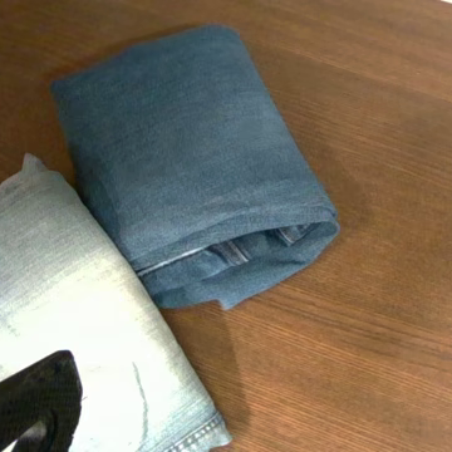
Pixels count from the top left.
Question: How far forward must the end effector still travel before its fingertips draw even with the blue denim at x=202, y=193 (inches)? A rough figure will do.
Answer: 9

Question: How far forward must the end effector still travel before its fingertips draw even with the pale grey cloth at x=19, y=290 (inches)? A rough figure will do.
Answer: 7

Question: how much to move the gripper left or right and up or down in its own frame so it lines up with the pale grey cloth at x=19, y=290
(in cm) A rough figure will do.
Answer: left 19, down 10

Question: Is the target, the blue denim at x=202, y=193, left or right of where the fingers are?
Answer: left

